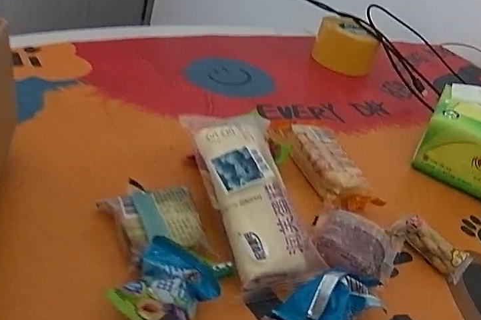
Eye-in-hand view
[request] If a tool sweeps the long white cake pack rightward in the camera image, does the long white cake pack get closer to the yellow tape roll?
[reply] Yes.
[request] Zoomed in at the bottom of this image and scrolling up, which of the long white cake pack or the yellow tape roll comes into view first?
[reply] The long white cake pack.
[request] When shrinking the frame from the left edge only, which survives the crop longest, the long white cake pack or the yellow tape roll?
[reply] The yellow tape roll.
